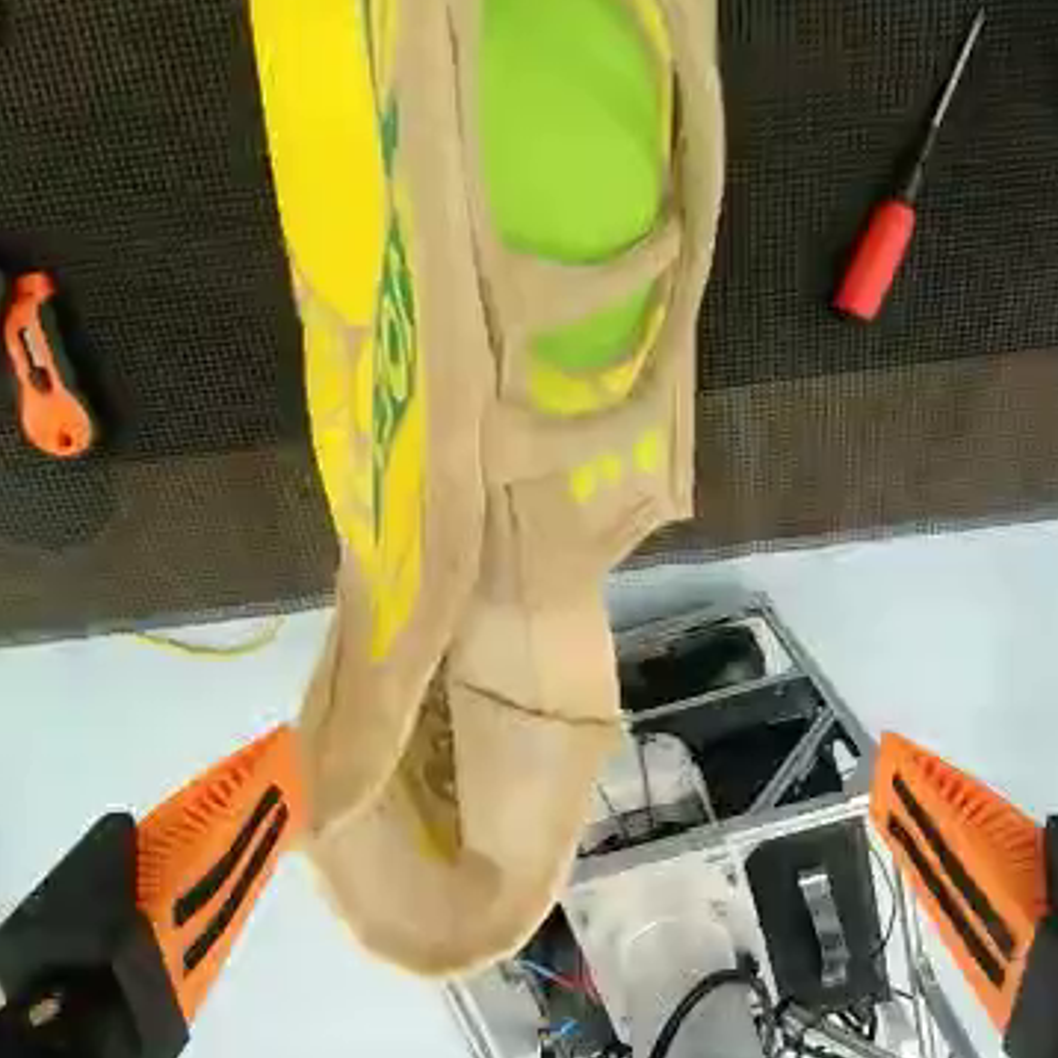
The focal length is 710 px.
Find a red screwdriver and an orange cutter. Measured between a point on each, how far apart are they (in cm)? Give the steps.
Red screwdriver: at (882, 255), depth ≈ 41.0 cm
Orange cutter: at (48, 370), depth ≈ 41.0 cm
Offset in the image plane ≈ 49.2 cm
Depth offset = 41.0 − 41.0 = 0.0 cm
Total distance = √(offset in the image plane² + depth offset²) = √(49.2² + 0.0²) = 49.2 cm
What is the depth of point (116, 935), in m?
0.112
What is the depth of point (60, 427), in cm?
42.1
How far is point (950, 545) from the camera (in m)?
1.208
